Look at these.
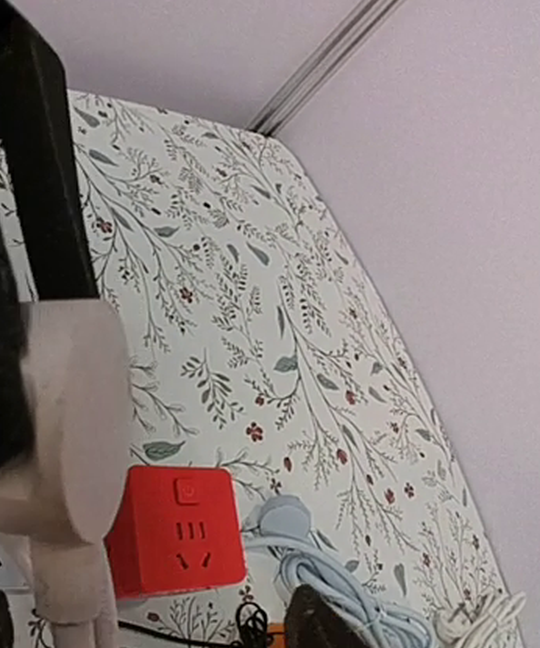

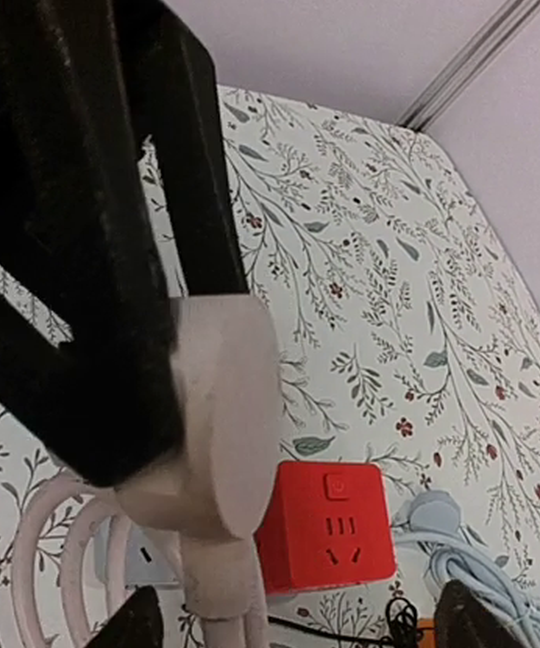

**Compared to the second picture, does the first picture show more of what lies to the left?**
no

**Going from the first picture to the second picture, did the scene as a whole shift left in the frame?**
no

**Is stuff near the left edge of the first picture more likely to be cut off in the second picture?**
no

